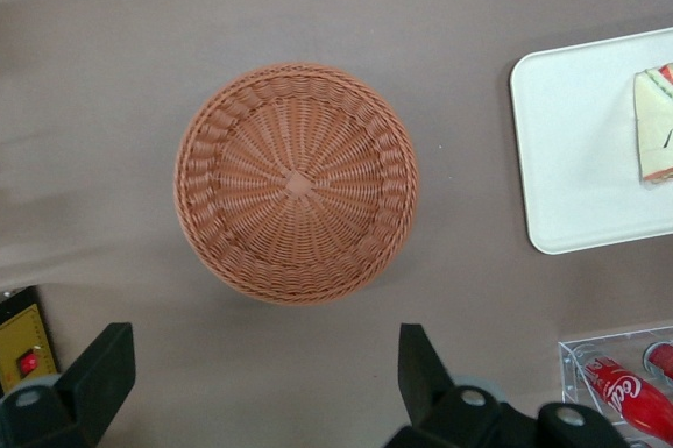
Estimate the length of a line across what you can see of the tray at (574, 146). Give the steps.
True size: about 26.5 cm
Edges: (589, 43), (613, 243)
Apparent size = sqrt((613 - 589)^2 + (243 - 43)^2) = 201 px
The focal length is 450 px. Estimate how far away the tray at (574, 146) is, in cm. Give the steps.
Depth = focal length * true size / apparent size = 450 * 26.5 / 201 = 59.3 cm
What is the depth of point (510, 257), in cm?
60.6
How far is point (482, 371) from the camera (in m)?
0.63
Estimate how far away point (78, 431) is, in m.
0.09
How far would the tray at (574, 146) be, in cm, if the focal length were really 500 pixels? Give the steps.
Depth = focal length * true size / apparent size = 500 * 26.5 / 201 = 65.9 cm
